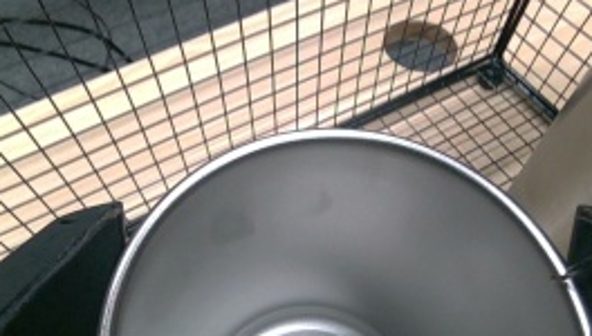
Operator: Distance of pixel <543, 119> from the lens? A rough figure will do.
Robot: 0.29 metres.
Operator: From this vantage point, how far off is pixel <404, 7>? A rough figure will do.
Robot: 0.35 metres.
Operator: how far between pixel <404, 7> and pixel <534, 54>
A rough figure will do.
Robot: 0.09 metres.
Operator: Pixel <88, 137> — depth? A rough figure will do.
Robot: 0.29 metres.
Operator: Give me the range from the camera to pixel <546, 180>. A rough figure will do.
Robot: 0.18 metres.
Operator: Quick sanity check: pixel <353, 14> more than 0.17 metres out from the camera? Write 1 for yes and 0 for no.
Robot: 1
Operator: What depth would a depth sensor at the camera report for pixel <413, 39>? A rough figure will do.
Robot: 0.33 metres.
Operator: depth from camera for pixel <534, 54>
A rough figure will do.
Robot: 0.32 metres.
